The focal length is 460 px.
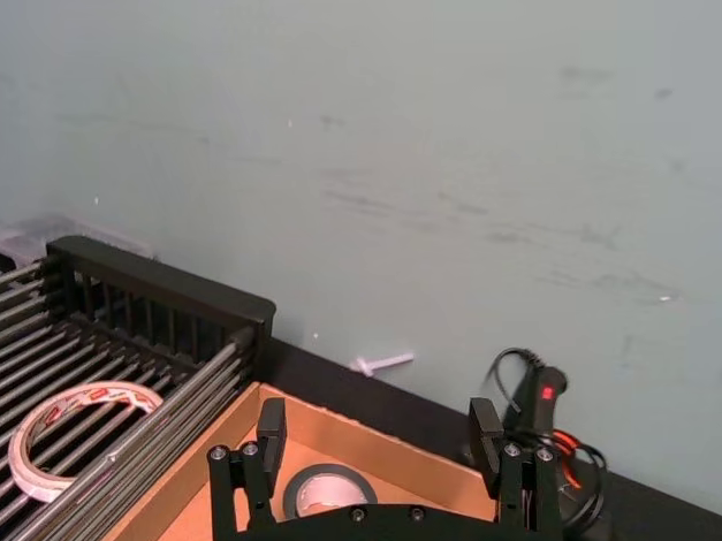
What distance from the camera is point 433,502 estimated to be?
1.043ft

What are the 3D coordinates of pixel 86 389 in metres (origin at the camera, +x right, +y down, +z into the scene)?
(-0.200, 0.087, 0.328)

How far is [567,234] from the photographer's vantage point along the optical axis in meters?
0.327

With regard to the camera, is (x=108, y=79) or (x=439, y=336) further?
(x=108, y=79)

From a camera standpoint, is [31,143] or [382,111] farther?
[31,143]

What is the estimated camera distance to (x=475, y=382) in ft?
1.319

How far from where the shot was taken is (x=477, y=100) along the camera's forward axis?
31.9 cm

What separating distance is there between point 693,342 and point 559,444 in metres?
0.122

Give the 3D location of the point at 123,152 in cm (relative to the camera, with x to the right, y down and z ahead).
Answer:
(-24.7, -12.3, 47.1)

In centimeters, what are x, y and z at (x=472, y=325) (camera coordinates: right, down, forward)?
(9.5, 4.6, 38.3)

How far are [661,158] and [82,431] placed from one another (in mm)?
428

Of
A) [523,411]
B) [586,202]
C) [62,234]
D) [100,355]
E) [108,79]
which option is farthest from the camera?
[62,234]

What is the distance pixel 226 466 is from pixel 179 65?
378 mm

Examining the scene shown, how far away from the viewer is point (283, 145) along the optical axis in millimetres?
393

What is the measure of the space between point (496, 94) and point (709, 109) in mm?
126

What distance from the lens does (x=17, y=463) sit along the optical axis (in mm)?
268

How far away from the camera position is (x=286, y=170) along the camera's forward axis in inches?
15.78

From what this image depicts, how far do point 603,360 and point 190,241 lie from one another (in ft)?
1.324

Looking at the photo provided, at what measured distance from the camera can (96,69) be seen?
1.468 feet

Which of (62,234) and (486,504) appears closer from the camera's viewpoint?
(486,504)

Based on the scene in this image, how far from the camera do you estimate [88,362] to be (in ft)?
1.209

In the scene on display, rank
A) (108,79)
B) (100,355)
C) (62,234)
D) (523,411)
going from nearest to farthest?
(523,411) → (100,355) → (108,79) → (62,234)
